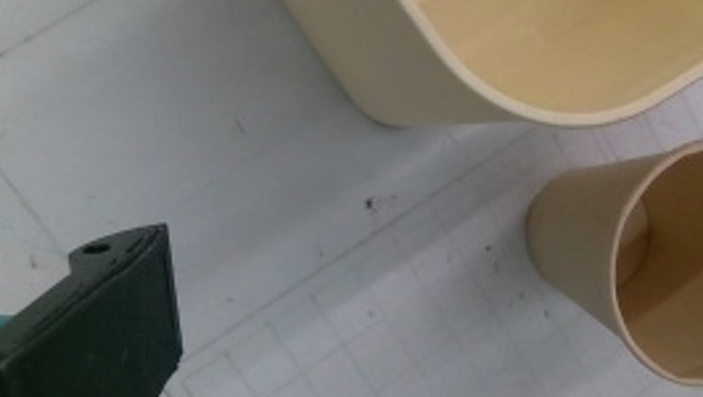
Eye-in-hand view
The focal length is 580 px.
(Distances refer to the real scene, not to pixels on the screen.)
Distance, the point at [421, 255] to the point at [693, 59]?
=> 15.0 centimeters
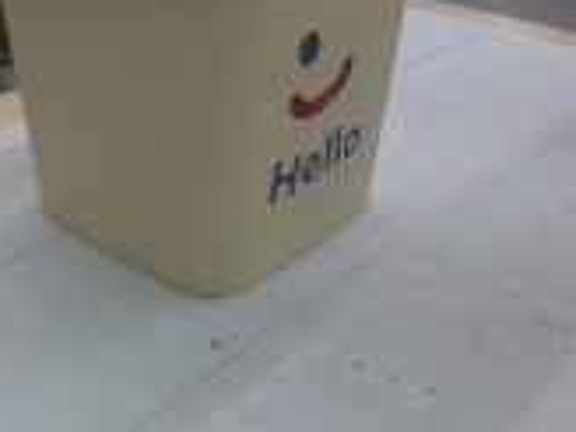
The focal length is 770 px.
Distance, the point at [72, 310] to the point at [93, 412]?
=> 6.4 centimeters
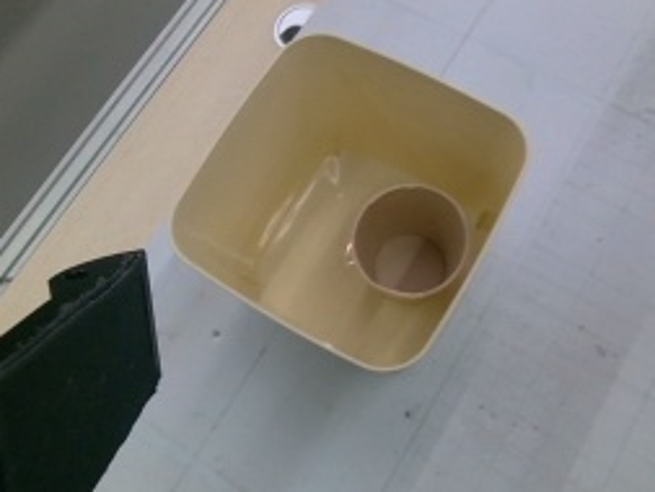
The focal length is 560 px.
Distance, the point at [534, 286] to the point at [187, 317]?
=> 26.4 centimeters
